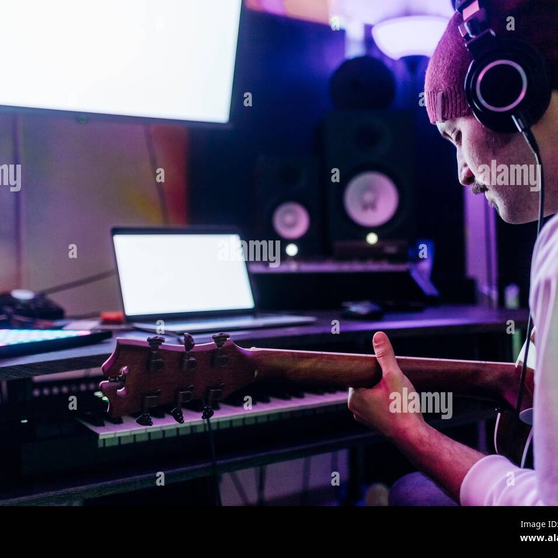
Input: How broad is the headphone ear cup?
Output: 10.2 cm
Input: depth of the headphone cable at pixel (540, 168)
Output: 100.1 cm
Input: What is the real-world size of the laptop at its longest?
Output: 39.5 cm
